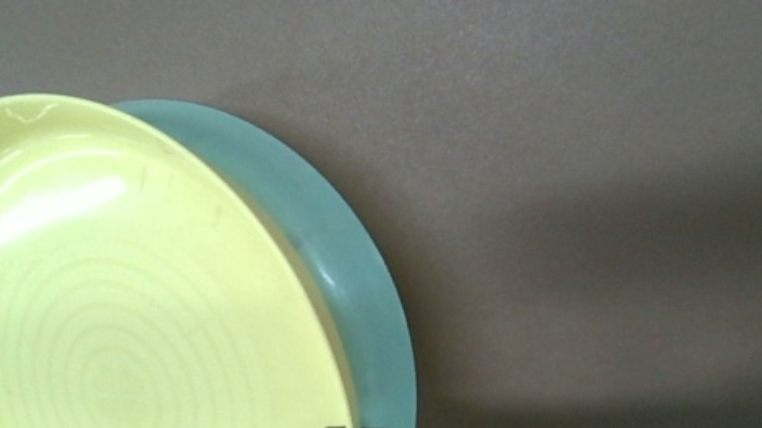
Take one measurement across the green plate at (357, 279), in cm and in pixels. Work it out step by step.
Real size ≈ 11.6 cm
Opposite edges: (195, 103), (418, 410)
Size in the image = √((418 - 195)² + (410 - 103)²) = 379 px
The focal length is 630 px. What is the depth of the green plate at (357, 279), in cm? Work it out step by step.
Depth = focal length × real size / size in the image = 630 × 11.6 / 379 = 19.3 cm
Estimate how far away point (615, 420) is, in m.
0.168
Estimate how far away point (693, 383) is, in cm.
16.1
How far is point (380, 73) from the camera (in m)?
0.175
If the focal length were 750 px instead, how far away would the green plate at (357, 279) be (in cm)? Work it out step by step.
Depth = focal length × real size / size in the image = 750 × 11.6 / 379 = 23.0 cm
